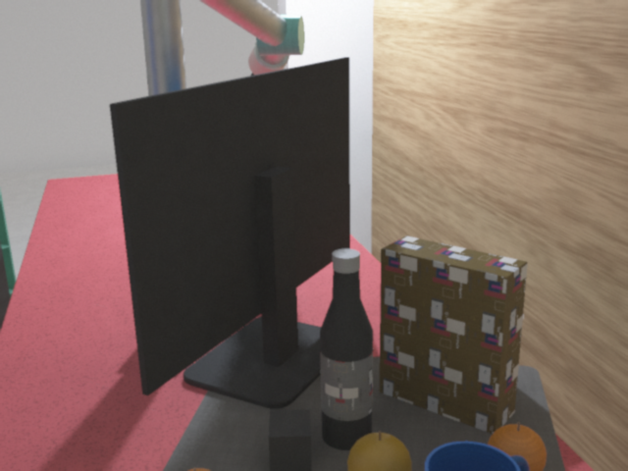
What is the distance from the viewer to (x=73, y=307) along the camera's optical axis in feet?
3.926

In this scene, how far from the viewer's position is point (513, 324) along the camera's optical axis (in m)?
0.811

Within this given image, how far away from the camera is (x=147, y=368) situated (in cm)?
76.2

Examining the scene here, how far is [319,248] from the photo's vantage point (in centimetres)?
109.1

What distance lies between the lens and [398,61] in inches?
78.94

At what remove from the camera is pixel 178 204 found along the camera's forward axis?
2.524ft

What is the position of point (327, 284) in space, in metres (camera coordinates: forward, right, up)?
(1.272, 0.024, -0.088)

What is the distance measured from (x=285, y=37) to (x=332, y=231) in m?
0.378

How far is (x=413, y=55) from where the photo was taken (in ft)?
6.243

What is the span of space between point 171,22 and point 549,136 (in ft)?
2.463

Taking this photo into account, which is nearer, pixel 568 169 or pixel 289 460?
pixel 289 460

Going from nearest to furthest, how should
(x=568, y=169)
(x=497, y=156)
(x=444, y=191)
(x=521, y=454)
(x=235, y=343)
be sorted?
(x=521, y=454)
(x=235, y=343)
(x=568, y=169)
(x=497, y=156)
(x=444, y=191)

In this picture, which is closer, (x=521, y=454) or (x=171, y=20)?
(x=521, y=454)

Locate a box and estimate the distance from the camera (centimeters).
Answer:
[451, 330], 82.8 centimeters

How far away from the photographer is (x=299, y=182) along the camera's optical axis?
3.300 ft

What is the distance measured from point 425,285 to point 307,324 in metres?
0.309

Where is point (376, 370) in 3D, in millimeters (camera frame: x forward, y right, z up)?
(979, 87, -188)

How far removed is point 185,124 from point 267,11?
50.2cm
